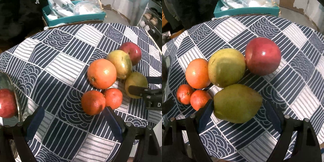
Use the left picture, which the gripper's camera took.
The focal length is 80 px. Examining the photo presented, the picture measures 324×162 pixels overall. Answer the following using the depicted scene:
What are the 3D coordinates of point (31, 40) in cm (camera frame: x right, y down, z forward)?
(-15.1, -13.0, 20.5)

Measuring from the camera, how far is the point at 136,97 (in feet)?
0.48

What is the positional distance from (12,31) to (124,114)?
2.088ft

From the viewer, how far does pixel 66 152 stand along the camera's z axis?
0.373 feet

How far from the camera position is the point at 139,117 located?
0.514ft

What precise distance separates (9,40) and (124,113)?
86.8 centimetres

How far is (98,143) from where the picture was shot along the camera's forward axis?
0.440 ft

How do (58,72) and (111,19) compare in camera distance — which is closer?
(58,72)

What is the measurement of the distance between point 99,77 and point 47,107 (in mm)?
113

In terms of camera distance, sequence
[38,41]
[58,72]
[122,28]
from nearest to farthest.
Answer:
1. [58,72]
2. [38,41]
3. [122,28]

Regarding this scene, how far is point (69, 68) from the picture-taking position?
19.6cm

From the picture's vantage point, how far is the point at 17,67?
185mm

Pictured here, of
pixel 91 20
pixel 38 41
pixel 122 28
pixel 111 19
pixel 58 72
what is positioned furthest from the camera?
pixel 111 19

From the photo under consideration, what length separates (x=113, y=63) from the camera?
167 millimetres

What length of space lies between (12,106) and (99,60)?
19.8 centimetres

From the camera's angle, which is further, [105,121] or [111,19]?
[111,19]

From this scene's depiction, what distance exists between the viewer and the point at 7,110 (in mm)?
106

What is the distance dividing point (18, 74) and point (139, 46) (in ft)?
1.51

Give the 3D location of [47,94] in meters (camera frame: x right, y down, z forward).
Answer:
(-0.068, 0.027, 0.156)

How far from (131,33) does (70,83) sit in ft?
1.16

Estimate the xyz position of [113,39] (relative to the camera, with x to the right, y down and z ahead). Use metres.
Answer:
(0.120, -0.149, 0.260)

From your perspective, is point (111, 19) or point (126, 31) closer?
point (126, 31)

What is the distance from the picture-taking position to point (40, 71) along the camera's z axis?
16.7cm
